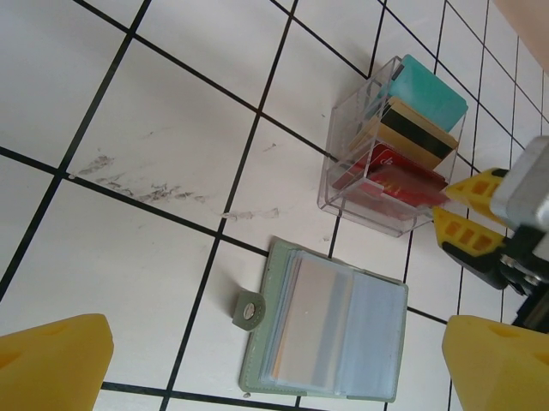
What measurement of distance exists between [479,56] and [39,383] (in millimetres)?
589

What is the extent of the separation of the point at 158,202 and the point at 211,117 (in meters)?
0.071

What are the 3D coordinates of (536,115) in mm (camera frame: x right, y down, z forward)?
(445, -156, 567)

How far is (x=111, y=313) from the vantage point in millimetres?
189

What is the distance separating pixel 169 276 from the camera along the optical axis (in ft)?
0.685

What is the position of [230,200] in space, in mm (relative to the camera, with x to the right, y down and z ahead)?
(-30, -5, 238)

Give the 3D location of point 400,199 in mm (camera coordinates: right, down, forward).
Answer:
(105, -6, 280)

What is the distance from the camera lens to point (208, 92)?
23.8 cm

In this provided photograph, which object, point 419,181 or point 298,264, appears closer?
point 298,264

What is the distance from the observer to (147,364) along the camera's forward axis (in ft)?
0.644

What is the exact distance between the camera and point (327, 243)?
28.2 cm

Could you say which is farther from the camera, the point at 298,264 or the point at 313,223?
the point at 313,223

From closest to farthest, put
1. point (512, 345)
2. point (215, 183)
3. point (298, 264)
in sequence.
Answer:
point (512, 345) < point (215, 183) < point (298, 264)

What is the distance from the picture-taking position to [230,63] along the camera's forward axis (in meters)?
0.250

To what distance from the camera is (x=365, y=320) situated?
28.3 centimetres

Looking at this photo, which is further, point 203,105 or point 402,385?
point 402,385

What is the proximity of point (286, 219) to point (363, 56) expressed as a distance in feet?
0.631

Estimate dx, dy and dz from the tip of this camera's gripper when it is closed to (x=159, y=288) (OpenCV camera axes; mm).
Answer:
(-70, 15, 111)

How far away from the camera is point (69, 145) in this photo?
0.187m

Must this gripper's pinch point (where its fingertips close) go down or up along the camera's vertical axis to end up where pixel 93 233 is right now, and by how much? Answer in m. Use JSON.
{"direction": "up", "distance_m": 0.020}

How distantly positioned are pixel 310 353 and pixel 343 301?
0.157 ft

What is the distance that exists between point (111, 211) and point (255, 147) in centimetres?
11.0

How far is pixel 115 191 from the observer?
0.197 meters

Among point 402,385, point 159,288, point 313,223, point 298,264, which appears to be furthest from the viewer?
point 402,385

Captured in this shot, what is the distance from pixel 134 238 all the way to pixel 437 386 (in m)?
0.329

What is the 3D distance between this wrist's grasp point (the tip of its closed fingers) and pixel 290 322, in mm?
160

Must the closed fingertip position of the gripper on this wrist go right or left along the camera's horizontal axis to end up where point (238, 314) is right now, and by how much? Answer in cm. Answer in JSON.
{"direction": "left", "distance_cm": 2.3}
